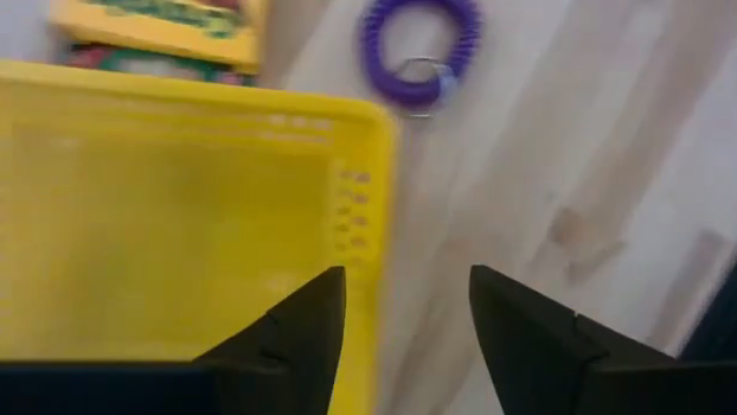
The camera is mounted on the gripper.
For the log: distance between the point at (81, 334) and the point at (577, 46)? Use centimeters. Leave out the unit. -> 24.5
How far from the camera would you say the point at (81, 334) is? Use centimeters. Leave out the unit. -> 15.8
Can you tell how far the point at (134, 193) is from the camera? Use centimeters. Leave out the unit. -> 15.4
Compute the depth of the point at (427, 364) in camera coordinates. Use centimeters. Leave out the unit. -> 17.7
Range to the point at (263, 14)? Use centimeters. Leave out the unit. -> 15.0
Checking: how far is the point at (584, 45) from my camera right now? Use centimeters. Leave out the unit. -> 16.9
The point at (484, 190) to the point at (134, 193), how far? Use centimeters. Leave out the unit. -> 14.6
